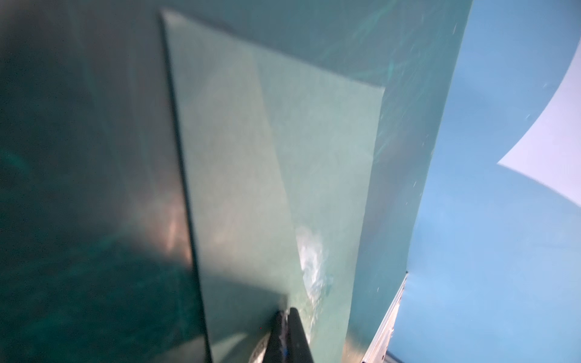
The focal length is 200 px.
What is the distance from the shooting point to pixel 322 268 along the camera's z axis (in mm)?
112

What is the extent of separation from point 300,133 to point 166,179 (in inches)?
1.70

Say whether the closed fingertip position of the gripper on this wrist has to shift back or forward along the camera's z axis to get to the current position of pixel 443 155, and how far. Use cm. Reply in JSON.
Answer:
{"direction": "forward", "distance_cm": 20.4}

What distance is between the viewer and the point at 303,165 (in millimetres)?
75

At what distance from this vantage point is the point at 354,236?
0.136 meters

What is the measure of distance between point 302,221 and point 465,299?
47.9 cm

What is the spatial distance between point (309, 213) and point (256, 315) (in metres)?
0.042

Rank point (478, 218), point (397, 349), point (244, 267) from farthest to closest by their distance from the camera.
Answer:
1. point (397, 349)
2. point (478, 218)
3. point (244, 267)

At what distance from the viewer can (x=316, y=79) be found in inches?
2.67

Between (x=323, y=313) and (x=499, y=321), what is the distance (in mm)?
450

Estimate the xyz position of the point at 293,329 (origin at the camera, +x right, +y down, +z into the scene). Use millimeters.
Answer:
(2, 48, 77)

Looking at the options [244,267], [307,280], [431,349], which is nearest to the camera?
[244,267]

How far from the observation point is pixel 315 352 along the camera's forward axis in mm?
138

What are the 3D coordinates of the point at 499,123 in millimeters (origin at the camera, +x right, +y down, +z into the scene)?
(261, -80, 249)

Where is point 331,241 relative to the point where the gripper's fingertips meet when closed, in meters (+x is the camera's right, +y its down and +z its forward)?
(0.024, -0.025, 0.016)

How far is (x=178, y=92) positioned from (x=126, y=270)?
0.118ft

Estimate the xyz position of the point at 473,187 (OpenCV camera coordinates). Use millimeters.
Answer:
(269, -9, 293)

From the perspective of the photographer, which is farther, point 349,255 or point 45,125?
point 349,255

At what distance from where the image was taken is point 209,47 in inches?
1.67

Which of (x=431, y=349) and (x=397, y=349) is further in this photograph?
(x=397, y=349)

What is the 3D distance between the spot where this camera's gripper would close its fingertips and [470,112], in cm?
32.3

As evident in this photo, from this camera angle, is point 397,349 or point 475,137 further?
point 397,349

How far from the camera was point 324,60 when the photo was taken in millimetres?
68

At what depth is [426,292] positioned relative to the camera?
426 millimetres

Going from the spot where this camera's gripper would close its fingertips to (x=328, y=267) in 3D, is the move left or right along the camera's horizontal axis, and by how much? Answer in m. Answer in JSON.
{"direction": "right", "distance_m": 0.024}

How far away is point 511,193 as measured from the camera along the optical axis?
271 mm
